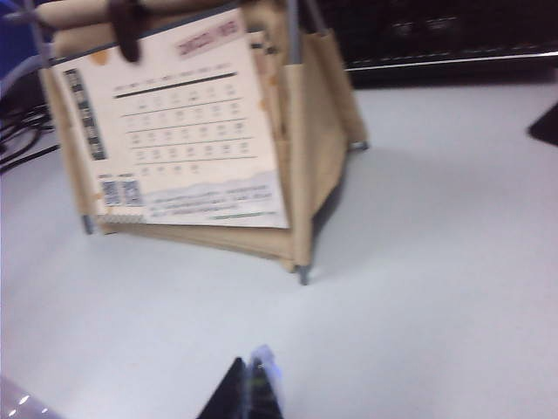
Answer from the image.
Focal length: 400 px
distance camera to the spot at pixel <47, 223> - 34.0 cm.
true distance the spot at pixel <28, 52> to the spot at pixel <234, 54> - 53.9 cm.
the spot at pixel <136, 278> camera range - 26.8 cm.
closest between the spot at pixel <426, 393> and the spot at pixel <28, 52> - The spot at pixel <426, 393>.
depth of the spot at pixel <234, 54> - 20.3 cm.
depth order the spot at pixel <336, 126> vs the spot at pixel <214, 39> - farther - The spot at pixel <336, 126>.
